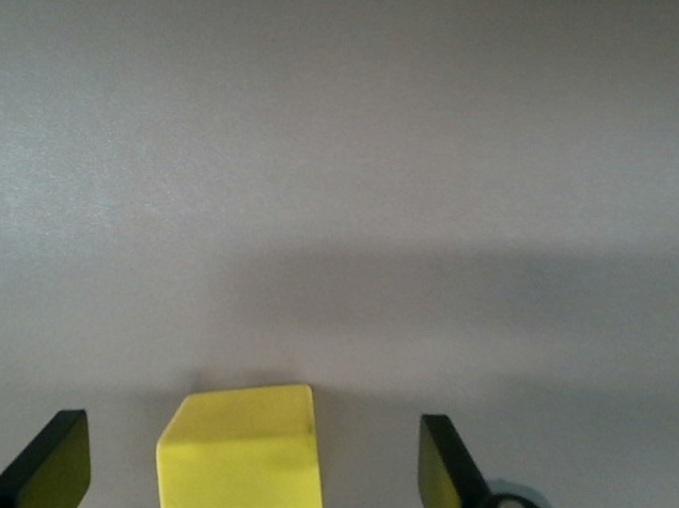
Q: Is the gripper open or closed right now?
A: It's open.
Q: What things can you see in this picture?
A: A yellow block and two dark gripper fingers are in view over a plain grey surface.
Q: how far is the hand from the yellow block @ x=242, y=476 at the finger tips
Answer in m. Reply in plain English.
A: Straight-line range from the fingertips to the yellow block @ x=242, y=476: 0.017 metres.
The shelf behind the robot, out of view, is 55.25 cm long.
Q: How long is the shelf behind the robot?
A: 55.25 cm
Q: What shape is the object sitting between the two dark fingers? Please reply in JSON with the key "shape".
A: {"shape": "cube"}
